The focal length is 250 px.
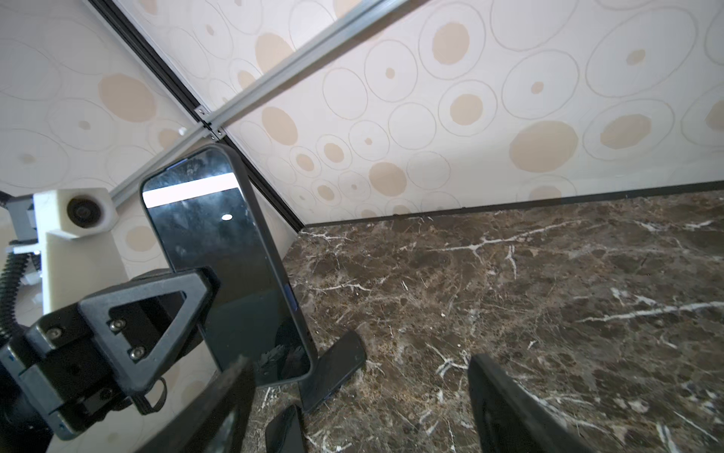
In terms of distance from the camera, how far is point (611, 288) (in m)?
0.37

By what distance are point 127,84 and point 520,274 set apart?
37.60 inches

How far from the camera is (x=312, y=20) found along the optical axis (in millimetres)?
464

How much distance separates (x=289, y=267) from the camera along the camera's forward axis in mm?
802

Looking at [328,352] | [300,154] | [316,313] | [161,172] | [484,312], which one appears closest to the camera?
[161,172]

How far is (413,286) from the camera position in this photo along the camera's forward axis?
0.53 metres

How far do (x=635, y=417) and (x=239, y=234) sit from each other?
0.44 metres

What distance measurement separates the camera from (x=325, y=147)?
67.2cm

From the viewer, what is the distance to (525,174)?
0.52 metres

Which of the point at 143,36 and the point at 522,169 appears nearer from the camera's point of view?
the point at 522,169

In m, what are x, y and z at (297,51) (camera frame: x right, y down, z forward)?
(-0.124, -0.310, 0.485)

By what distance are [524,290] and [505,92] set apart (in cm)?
31.7

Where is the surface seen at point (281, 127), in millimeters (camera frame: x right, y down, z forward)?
(-216, -243, 677)

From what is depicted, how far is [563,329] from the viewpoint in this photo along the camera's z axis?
0.36 m

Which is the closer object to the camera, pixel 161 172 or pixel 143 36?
pixel 161 172

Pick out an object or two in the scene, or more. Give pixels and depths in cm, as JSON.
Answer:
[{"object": "phone case", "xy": [276, 267], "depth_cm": 16.0}]

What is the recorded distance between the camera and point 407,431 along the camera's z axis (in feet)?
1.23

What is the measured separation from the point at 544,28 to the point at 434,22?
6.08 inches
